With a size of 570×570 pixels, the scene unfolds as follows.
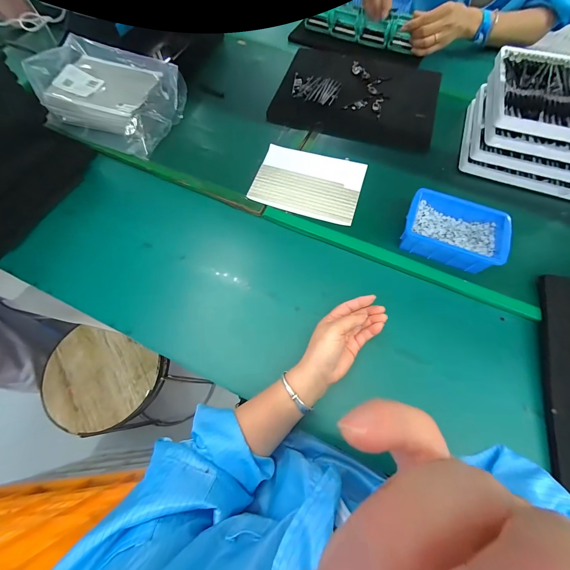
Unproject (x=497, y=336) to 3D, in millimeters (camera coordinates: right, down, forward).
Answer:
(333, 81, 404)

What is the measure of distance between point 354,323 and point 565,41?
5.707 ft

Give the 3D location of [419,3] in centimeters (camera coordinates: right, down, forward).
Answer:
(41.9, -87.8, 80.3)

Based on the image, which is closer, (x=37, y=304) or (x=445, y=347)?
(x=445, y=347)

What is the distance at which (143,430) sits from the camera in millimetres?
1062

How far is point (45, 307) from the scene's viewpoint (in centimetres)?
71.7

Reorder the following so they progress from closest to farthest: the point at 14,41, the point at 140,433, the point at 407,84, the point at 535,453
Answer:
the point at 535,453 < the point at 407,84 < the point at 14,41 < the point at 140,433

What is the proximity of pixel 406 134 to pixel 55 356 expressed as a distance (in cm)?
97.1

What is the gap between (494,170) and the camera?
1.562 ft

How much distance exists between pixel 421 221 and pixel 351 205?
0.121 metres

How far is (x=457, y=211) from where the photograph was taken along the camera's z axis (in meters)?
0.429

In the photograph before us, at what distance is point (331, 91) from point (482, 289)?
50.2 cm

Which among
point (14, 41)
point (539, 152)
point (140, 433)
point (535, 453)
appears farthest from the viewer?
point (140, 433)

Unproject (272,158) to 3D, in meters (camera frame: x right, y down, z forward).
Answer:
(-0.025, -0.251, 0.511)

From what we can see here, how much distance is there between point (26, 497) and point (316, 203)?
2.700 feet

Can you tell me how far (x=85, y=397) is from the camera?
60.6cm

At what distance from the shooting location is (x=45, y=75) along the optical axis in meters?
0.518

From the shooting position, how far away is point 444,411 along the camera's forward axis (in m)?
0.374

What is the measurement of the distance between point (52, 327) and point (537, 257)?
116.0cm

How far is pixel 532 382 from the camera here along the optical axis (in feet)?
1.252

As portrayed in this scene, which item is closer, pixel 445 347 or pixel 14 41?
pixel 445 347

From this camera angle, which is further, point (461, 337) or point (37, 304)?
point (37, 304)

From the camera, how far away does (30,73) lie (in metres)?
0.504
